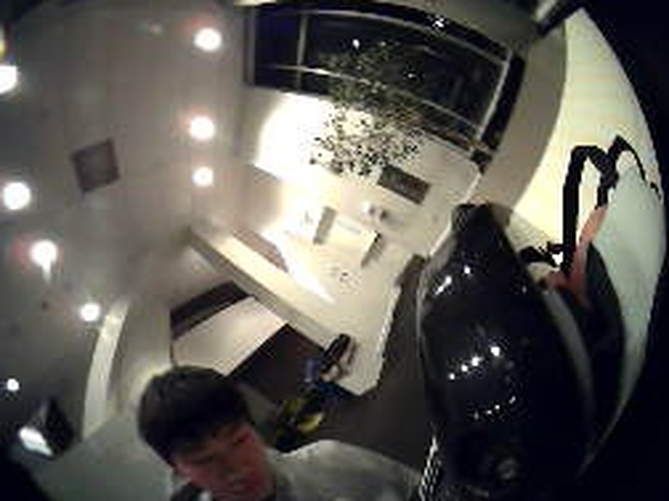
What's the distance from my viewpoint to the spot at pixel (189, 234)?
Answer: 3.48 m.
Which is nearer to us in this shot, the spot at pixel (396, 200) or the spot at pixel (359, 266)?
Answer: The spot at pixel (396, 200).
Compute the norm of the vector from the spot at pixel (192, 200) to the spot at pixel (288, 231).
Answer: 2.02 m.
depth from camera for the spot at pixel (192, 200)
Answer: 3.20 m.
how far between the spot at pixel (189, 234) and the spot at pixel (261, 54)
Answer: 3.65 m.
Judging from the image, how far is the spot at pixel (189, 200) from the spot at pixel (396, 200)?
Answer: 3.54 m.
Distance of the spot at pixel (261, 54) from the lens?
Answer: 2.41 m.
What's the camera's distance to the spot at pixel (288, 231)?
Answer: 4.26 m.
